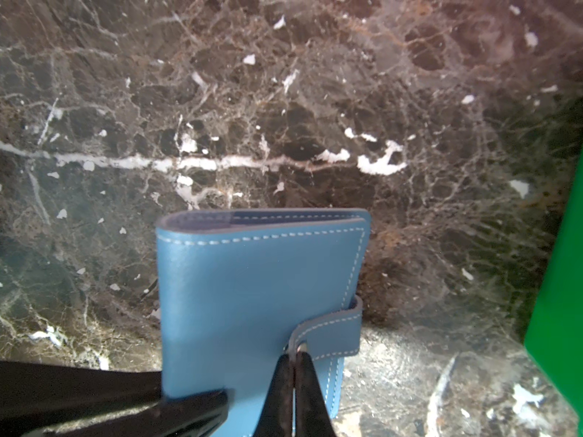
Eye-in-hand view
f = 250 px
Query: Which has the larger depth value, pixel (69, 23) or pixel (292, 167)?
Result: Pixel (69, 23)
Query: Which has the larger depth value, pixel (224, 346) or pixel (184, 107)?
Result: Pixel (184, 107)
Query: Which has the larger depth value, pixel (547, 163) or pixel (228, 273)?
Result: Pixel (547, 163)
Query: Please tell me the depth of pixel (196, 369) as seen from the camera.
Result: About 8.2 centimetres
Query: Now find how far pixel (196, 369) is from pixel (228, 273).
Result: About 3.6 centimetres
